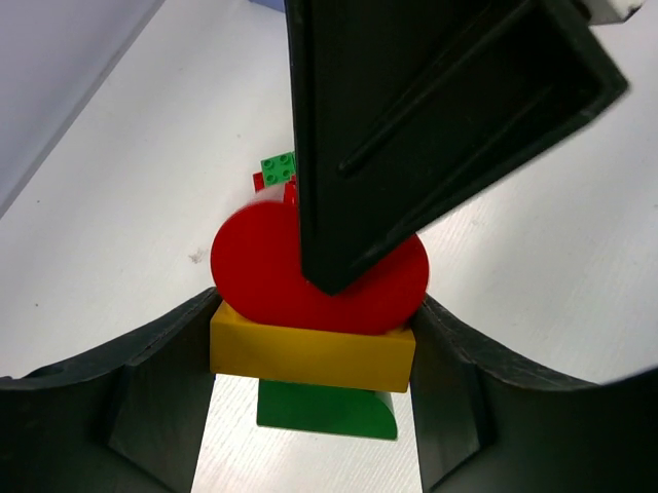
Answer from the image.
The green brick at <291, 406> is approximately 1.5cm in width.
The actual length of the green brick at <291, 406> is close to 4.4cm.
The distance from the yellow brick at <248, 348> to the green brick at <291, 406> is 2.5cm.
